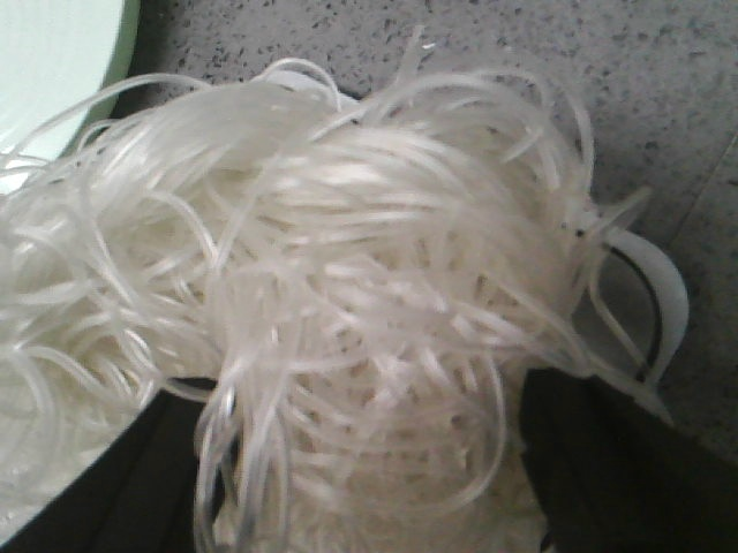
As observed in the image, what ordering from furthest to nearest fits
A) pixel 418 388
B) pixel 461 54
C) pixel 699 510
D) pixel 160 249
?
pixel 461 54 → pixel 160 249 → pixel 418 388 → pixel 699 510

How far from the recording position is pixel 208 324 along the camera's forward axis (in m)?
0.12

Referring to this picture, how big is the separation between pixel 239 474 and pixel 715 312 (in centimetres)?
13.9

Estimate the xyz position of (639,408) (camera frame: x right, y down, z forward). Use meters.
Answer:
(0.042, 0.022, 0.088)

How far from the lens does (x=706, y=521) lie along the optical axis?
0.07 meters

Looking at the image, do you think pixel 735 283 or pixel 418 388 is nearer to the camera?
pixel 418 388

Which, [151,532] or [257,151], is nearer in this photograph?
[151,532]

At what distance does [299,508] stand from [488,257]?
0.193ft

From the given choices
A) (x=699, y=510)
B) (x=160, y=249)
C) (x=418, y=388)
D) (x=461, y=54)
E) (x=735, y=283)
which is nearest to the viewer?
(x=699, y=510)

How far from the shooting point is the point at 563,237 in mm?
126

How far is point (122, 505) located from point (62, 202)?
0.08 meters

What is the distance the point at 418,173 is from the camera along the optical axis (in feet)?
0.39

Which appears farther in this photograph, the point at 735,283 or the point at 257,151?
the point at 735,283

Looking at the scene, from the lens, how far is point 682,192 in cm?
16.7

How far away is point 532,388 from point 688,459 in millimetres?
28

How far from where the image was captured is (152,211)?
0.420ft

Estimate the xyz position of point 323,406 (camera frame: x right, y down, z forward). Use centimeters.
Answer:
(-0.7, 2.5, 9.9)

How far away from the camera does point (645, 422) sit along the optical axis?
0.09 meters

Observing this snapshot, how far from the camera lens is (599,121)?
174 millimetres

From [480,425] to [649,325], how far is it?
69 mm

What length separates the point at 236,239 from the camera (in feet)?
0.40

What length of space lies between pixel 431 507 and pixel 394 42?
14.9 centimetres

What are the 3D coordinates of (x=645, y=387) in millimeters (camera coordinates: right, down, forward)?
(70, 31, 143)
